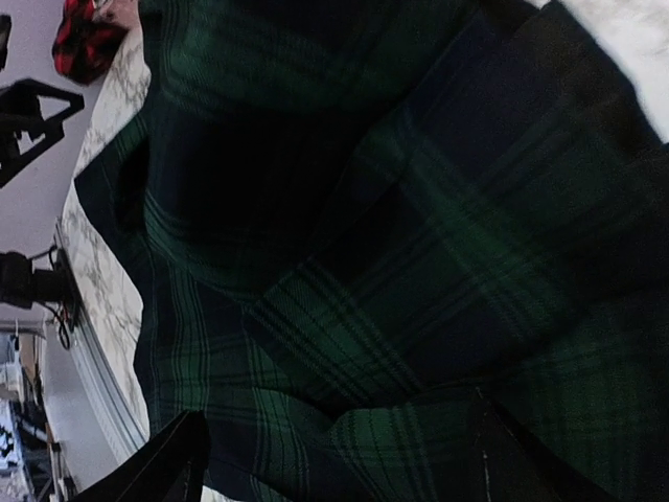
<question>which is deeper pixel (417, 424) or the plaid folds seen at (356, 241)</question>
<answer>My answer is the plaid folds seen at (356, 241).</answer>
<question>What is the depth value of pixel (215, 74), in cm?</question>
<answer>It's 10.8 centimetres away.</answer>
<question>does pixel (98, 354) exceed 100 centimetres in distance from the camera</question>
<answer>nope</answer>
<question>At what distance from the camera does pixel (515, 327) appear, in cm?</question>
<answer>It's roughly 11.7 centimetres from the lens.</answer>
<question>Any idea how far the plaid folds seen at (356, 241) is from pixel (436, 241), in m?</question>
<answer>Around 0.033 metres, point to point.</answer>
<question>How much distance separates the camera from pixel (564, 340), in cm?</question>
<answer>It's roughly 10.5 centimetres from the lens.</answer>
